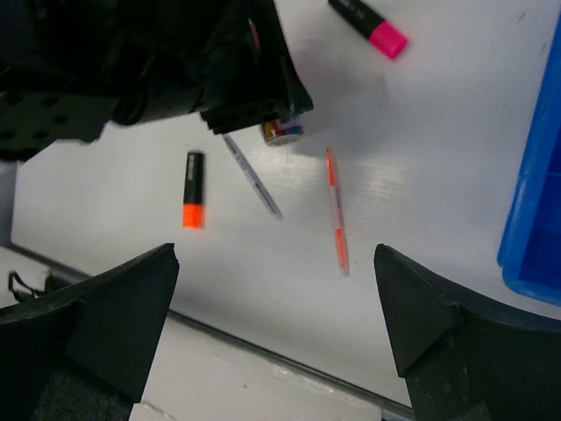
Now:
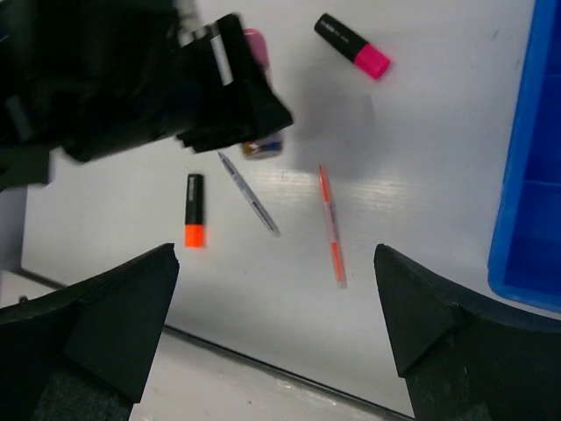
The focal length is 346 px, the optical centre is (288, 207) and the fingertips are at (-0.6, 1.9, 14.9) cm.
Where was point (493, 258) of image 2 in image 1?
[509, 251]
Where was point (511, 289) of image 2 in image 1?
[526, 285]
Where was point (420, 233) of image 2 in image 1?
[429, 222]
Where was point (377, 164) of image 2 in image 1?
[387, 149]
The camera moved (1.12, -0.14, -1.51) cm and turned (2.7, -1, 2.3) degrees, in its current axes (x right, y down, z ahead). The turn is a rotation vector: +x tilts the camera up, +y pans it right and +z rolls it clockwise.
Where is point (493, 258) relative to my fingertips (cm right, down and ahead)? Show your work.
Match in image 1: (509, 251)
Lens distortion: small
Corrected for the turn = (509, 251) rotated by (-2.7, 1, -2.3) degrees = (521, 259)
Parallax in x = 521 - 493 = 28 px
Pixels from centre = 521 - 288 = 233 px
Depth = (focal length * move right - pixels from centre * move ahead) / parallax = (346 * 1.12 - 233 * (-1.51)) / 28 = (387.52 - (-351.83)) / 28 = 739.35 / 28 = 26.4 cm
Right of the camera ≈ 15.9 cm
Down from the camera ≈ 3.9 cm
From the fingertips = (right, down, depth) - fingertips = (15.9, 3.9, 26.4) - (-0.6, 1.9, 14.9) = (16.5, 2.0, 11.5) cm
Between the fingers? no
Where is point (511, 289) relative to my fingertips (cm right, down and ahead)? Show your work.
Match in image 1: (526, 285)
Lens distortion: small
Corrected for the turn = (526, 285) rotated by (-2.7, 1, -2.3) degrees = (541, 293)
Parallax in x = 541 - 511 = 30 px
Pixels from centre = 541 - 288 = 253 px
Depth = (focal length * move right - pixels from centre * move ahead) / parallax = (346 * 1.12 - 253 * (-1.51)) / 30 = (387.52 - (-382.03)) / 30 = 769.55 / 30 = 25.7 cm
Right of the camera ≈ 16.9 cm
Down from the camera ≈ 6.2 cm
From the fingertips = (right, down, depth) - fingertips = (16.9, 6.2, 25.7) - (-0.6, 1.9, 14.9) = (17.5, 4.3, 10.8) cm
Between the fingers? no
